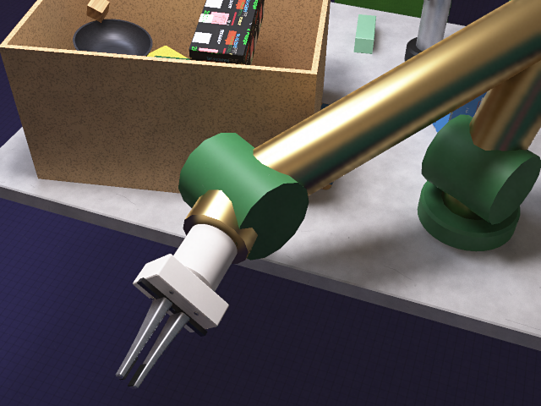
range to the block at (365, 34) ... 124.8 centimeters
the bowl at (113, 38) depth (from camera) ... 103.3 centimeters
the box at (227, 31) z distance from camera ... 88.1 centimeters
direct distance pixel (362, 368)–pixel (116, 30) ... 109.9 centimeters
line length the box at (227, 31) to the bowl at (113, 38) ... 24.2 centimeters
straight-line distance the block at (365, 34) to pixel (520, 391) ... 101.8 centimeters
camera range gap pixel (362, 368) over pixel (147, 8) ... 63.7 centimeters
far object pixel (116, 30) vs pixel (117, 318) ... Pixel (117, 318)
